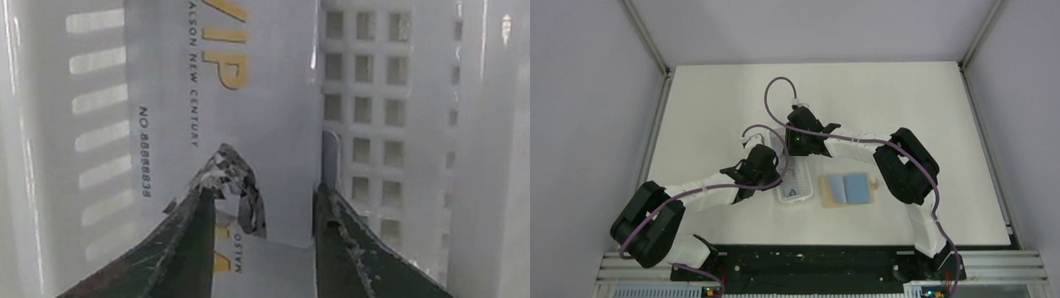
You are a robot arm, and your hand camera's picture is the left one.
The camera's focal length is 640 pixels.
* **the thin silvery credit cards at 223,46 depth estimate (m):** 0.15
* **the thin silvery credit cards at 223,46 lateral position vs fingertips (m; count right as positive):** -0.01
